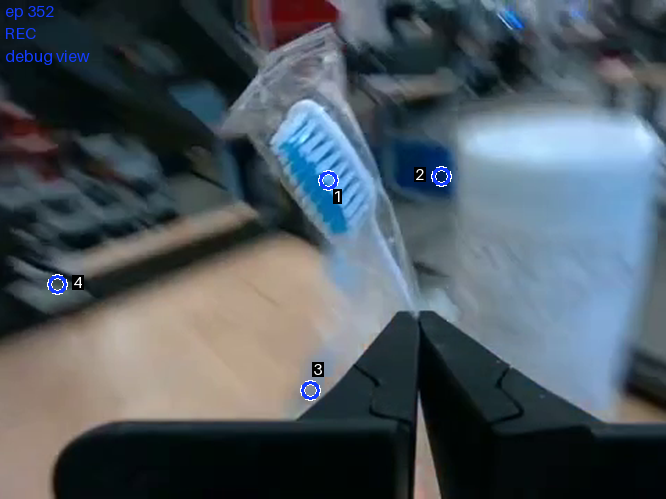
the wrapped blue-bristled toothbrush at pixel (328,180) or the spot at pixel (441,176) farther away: spot at pixel (441,176)
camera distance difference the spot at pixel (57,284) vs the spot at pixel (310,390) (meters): 0.179
